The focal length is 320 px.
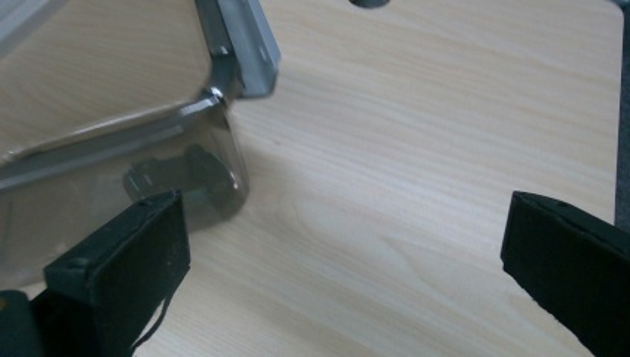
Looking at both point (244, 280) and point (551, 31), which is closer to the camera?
point (244, 280)

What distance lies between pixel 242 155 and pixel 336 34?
0.165 metres

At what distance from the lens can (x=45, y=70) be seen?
32.1cm

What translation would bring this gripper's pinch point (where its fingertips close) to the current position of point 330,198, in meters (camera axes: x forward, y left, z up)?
(0.131, -0.003, -0.009)

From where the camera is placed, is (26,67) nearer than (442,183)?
No

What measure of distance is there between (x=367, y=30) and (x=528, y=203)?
0.301m

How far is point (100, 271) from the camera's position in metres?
0.054

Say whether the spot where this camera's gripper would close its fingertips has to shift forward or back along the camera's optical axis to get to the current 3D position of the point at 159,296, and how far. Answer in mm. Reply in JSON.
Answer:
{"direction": "back", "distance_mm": 40}

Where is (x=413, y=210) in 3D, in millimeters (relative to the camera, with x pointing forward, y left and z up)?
(236, -73, -24)

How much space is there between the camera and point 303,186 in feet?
0.817

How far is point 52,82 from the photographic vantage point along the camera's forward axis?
31.4 centimetres

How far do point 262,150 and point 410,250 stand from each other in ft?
0.453

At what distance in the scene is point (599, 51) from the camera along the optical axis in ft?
1.006

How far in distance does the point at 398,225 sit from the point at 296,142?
0.346ft

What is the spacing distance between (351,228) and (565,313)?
0.544ft

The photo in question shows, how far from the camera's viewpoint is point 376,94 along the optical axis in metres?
0.290

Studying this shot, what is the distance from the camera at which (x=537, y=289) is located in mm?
75

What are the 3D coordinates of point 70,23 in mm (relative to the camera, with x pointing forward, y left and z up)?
(356, 271, 172)

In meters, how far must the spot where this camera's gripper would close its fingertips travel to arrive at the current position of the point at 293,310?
0.126

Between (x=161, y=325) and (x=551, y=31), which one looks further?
(x=551, y=31)

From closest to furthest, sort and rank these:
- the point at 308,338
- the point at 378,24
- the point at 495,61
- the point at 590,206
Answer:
the point at 308,338, the point at 590,206, the point at 495,61, the point at 378,24

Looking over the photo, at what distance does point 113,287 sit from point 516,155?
28.2cm

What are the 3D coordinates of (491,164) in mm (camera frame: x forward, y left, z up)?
(252, -138, 11)

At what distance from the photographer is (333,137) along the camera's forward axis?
0.270 metres

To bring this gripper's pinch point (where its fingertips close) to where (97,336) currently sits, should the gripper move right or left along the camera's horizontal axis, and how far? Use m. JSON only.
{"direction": "left", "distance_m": 0.045}

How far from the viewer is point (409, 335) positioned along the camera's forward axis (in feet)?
0.650

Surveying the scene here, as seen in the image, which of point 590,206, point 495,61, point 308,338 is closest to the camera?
point 308,338
